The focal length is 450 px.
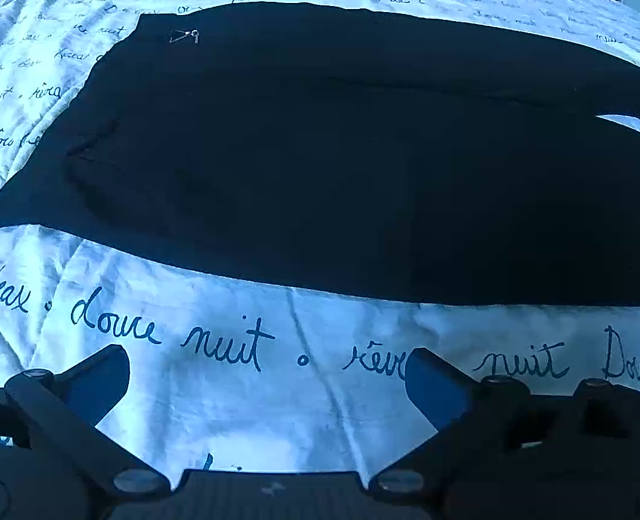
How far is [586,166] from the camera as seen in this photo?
0.890ft

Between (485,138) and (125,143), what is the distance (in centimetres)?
23.7

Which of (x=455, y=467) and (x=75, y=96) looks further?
(x=75, y=96)

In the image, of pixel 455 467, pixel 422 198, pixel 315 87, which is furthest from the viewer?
pixel 315 87

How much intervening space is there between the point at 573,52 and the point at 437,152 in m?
0.28

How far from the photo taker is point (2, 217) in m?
0.22

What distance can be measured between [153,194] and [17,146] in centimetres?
15.2

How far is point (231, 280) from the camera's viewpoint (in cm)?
20.2

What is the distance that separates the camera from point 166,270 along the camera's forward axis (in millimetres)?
204

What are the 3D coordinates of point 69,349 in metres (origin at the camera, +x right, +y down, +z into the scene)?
(-0.108, 0.040, 0.173)

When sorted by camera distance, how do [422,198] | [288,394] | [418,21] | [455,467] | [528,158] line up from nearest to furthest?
[455,467]
[288,394]
[422,198]
[528,158]
[418,21]

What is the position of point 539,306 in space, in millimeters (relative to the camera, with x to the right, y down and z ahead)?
(106, 23, 199)

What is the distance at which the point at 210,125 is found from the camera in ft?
0.91

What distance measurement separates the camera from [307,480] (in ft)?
0.20

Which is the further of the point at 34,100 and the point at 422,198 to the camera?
the point at 34,100

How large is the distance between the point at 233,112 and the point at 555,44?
36.3 cm

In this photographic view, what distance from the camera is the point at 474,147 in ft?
0.90

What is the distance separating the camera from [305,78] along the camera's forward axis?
32.0cm

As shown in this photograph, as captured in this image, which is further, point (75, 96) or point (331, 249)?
point (75, 96)

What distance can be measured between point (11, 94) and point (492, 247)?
419 mm

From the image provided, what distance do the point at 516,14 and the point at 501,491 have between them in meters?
0.61

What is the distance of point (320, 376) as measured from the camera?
0.575ft

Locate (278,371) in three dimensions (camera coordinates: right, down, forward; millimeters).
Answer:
(-16, 44, 175)
